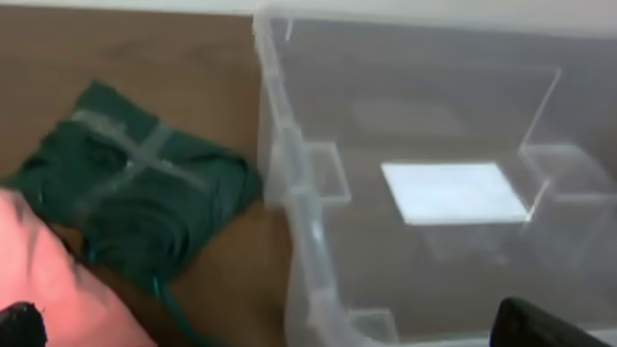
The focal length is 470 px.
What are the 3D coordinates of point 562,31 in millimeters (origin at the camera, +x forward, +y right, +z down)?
(415, 213, -120)

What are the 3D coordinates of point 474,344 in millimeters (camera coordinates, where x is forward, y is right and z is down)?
(190, 63, 66)

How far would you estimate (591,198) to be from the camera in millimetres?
469

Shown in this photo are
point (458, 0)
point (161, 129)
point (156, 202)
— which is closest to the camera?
point (156, 202)

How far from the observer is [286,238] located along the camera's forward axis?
375 millimetres

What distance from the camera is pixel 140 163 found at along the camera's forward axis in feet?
1.089

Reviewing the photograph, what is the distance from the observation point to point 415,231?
0.396m

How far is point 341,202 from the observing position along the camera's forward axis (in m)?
0.399

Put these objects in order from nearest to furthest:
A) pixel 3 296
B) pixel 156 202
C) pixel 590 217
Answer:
pixel 3 296 < pixel 156 202 < pixel 590 217

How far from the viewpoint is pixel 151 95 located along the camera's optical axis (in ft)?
1.508

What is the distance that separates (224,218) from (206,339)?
83 millimetres

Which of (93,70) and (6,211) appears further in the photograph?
(93,70)

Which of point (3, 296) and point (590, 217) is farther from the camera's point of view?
point (590, 217)

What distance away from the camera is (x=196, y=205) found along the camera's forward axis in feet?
1.034

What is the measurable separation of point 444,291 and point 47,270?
0.276m

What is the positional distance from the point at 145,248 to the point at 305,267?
132 mm

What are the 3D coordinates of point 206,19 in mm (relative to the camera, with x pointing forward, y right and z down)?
(584, -130, -196)

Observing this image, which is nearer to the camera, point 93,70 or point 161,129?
point 161,129

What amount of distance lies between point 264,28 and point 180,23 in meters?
0.278

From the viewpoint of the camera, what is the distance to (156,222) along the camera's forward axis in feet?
0.959

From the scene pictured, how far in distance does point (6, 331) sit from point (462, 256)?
35.9 cm

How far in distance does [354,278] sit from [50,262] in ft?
0.686

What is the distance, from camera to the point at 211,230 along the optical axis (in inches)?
12.96
